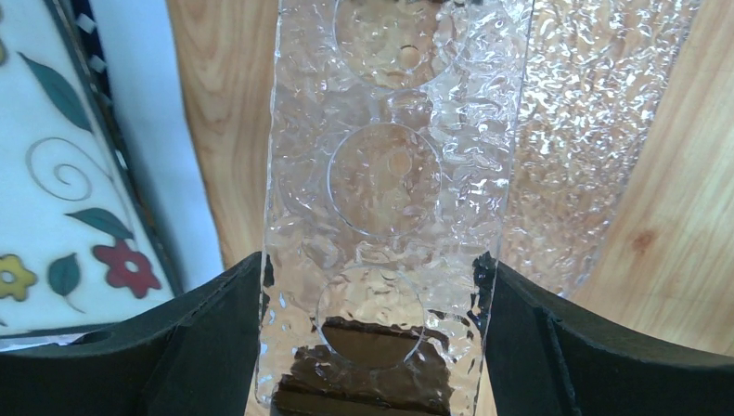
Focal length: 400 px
Q1. I'm checking: the surface at <361, 53> further than 20 centimeters from the camera? Yes or no?
A1. no

Q2. Check which of the surface at <162, 74> and the surface at <41, 341> is farther from the camera.
A2. the surface at <41, 341>

Q3. Let me know the depth of the surface at <30, 72>.
A3. 19.4 centimeters

Q4. Okay, the surface at <556, 65> versus the surface at <645, 198>: which one's closer to the camera?
A4. the surface at <556, 65>

Q5. What distance is the surface at <371, 322> from the camera at?
A5. 13.1 centimeters

